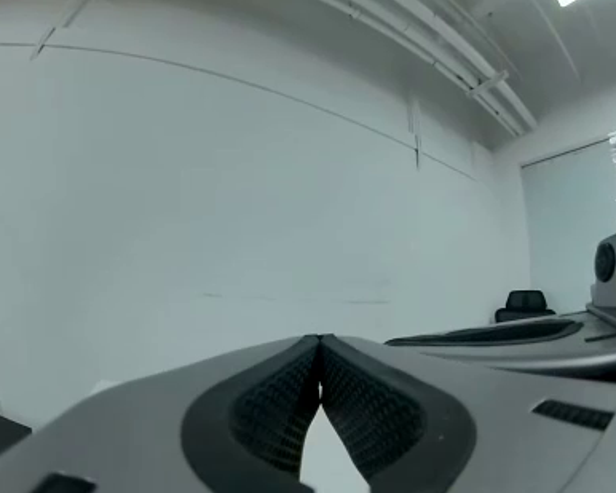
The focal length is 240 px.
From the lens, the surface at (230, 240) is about 1.03 m away.
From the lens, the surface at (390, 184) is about 1.44 m away.
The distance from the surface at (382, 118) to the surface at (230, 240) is 1.28 m.
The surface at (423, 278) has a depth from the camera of 1.51 m.
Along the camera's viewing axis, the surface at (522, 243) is 1.90 m out.
